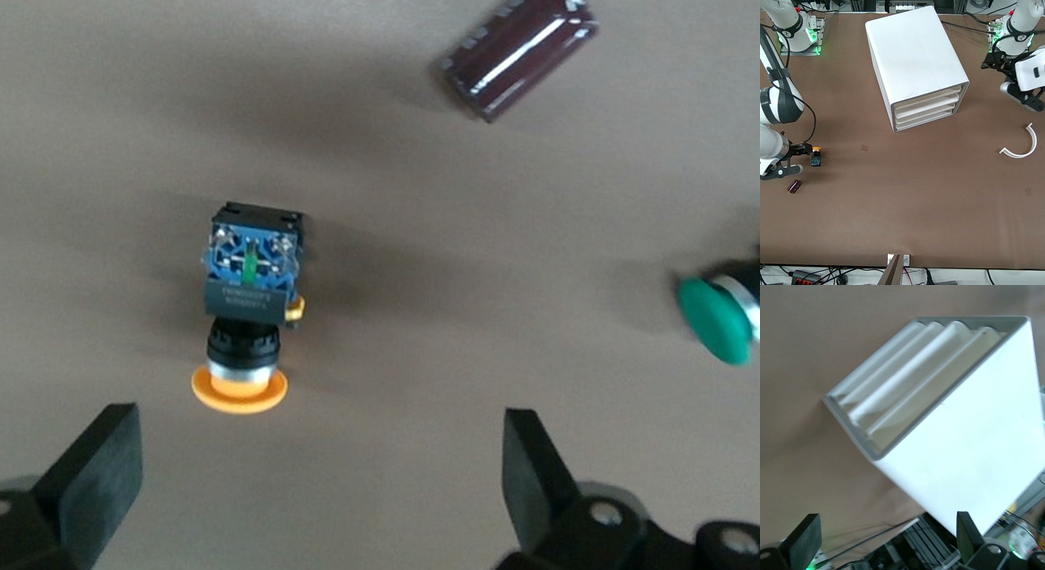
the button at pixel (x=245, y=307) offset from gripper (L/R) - Left by 0.035 m
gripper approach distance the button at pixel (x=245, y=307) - 0.073 m
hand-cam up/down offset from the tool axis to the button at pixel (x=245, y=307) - Up by 0.010 m
